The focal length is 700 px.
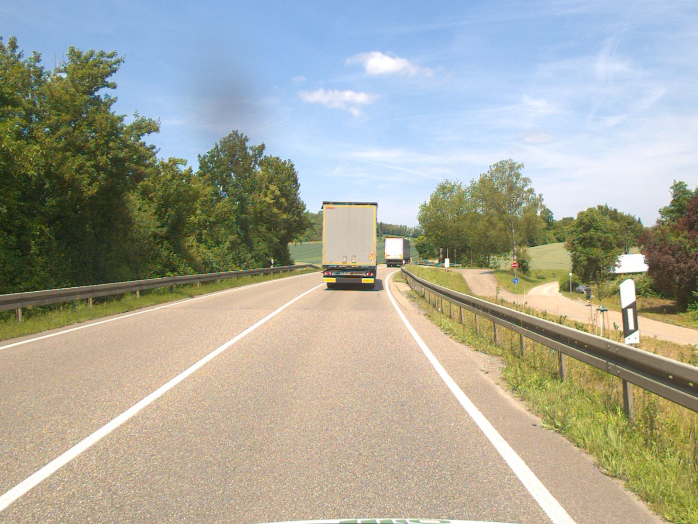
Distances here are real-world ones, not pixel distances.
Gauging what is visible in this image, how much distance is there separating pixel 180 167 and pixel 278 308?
20.3m

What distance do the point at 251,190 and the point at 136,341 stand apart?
50578 mm

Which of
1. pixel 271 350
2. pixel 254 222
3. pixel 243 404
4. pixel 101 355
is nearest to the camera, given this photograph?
pixel 243 404

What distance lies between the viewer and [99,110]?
24.9m

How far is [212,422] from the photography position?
6.55 meters

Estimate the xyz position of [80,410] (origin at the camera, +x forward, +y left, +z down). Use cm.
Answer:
(712, 270, 142)

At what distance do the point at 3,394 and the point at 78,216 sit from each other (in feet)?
58.2

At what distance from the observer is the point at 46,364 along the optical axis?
1008cm

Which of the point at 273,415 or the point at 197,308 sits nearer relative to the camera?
the point at 273,415

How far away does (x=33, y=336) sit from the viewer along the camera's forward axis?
13684 millimetres

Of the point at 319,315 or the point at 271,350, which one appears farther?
the point at 319,315

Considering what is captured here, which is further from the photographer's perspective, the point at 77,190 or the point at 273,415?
the point at 77,190

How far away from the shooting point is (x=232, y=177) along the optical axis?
59977 mm

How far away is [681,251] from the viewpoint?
52226mm

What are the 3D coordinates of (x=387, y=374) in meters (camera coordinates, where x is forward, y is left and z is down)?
(9.43, -0.51, 1.43)

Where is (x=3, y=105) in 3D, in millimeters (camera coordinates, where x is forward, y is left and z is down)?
(18234, 8897, -3834)

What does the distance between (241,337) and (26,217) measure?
1203 cm

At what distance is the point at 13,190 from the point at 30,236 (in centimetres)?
142

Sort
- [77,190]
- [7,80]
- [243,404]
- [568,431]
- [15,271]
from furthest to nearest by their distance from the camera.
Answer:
[77,190] > [15,271] > [7,80] > [243,404] > [568,431]

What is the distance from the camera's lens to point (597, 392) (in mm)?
7372

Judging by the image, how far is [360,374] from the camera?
30.9ft

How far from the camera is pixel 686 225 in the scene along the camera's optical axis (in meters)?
53.7

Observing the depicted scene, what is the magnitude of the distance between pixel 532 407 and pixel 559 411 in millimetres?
810
